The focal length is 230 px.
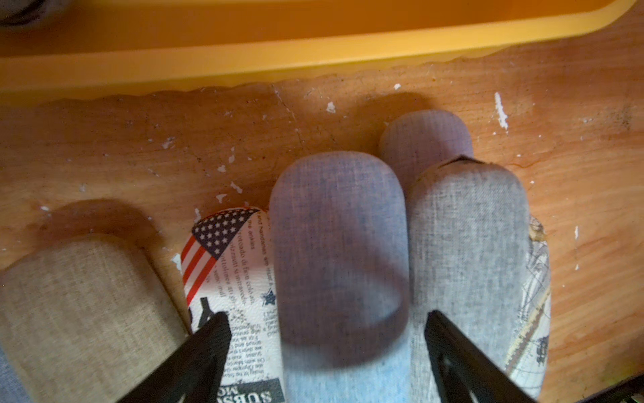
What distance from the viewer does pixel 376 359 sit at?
9.7cm

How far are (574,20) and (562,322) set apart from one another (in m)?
0.261

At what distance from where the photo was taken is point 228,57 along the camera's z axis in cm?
7.1

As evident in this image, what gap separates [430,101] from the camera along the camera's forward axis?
0.165 m

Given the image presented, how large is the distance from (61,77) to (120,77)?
0.014 meters

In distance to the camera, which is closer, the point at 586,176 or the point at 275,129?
the point at 275,129

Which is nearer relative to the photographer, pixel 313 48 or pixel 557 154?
pixel 313 48

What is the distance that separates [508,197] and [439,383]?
75 mm

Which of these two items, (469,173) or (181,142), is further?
(181,142)

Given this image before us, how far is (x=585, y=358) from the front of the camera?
0.237 m

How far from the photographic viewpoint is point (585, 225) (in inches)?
8.44

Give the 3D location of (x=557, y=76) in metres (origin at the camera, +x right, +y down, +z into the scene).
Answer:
(0.193, -0.092, 0.186)

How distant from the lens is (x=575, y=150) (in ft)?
0.656

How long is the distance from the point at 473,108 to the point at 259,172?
166mm

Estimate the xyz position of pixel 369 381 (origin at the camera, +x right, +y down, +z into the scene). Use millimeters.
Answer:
(19, 75, 98)

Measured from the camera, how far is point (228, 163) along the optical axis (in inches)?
5.59

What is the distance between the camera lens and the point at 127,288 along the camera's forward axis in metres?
0.112
